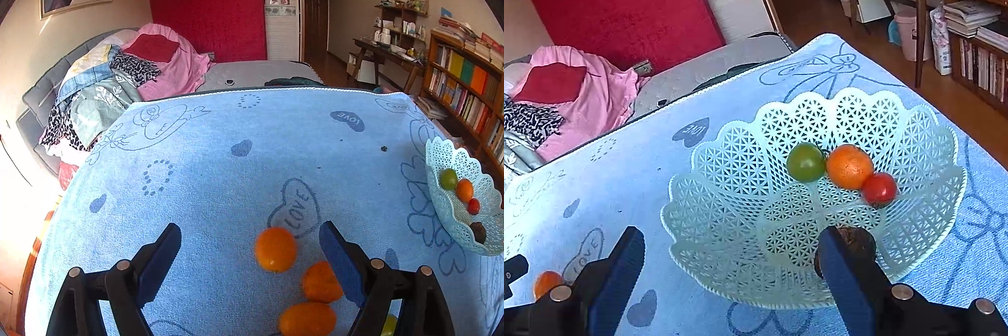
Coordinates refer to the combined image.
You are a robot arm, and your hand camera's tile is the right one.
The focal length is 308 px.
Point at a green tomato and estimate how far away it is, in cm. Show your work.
Pixel: (806, 162)
Edges: (805, 142), (805, 183)
Apparent size = 183 - 142 = 41 px
Physical size: about 3.5 cm
Distance = focal length * physical size / apparent size = 308 * 3.5 / 41 = 26.3 cm
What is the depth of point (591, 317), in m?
0.071
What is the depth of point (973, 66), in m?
1.247
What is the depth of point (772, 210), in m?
0.256
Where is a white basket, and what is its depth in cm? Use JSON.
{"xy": [733, 256], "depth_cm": 21.3}
